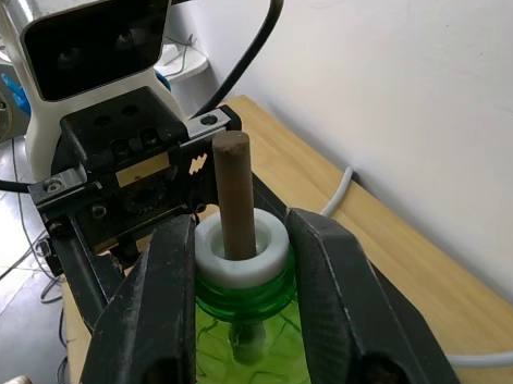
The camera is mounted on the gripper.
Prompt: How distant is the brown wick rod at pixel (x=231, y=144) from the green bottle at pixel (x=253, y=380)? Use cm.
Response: 5.4cm

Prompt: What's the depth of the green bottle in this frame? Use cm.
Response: 9.6cm

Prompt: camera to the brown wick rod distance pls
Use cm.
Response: 8.0cm

